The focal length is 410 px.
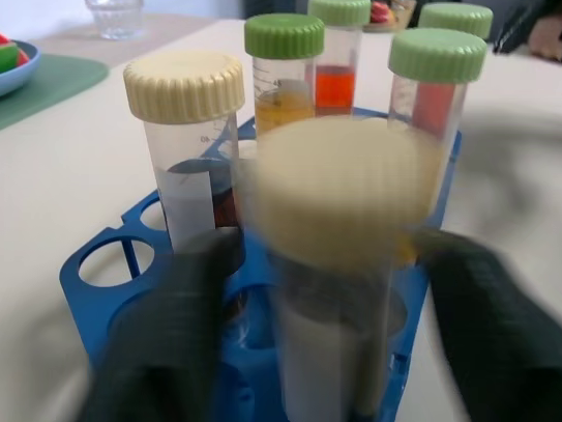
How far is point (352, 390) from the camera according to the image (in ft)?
0.316

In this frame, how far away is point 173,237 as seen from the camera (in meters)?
0.141

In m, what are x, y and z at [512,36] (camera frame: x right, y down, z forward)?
(0.133, -0.100, 0.228)

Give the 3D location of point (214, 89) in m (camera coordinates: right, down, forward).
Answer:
(-0.017, -0.031, 0.104)

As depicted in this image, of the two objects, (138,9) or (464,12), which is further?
(138,9)

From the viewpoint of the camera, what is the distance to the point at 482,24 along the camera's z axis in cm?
19.3

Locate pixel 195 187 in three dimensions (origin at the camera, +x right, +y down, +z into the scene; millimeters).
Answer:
(-25, -7, 122)

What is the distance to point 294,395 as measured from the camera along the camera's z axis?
103mm

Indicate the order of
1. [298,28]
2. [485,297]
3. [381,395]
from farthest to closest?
1. [298,28]
2. [381,395]
3. [485,297]

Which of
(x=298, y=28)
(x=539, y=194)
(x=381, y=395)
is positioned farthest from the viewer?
(x=539, y=194)

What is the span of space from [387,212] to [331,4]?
0.587 ft

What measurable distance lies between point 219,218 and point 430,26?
153mm

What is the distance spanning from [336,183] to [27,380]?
0.159 metres

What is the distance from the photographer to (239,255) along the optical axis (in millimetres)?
111

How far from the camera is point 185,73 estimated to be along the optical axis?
0.352 feet

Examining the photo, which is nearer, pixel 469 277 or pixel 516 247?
pixel 469 277

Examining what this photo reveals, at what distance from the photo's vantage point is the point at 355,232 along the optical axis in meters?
0.070

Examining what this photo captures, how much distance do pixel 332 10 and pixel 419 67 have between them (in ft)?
0.299

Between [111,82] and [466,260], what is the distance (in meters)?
0.464

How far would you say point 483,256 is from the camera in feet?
0.249

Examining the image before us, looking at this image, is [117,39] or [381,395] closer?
[381,395]

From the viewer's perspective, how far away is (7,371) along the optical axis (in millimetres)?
165

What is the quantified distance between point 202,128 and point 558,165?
0.301 m
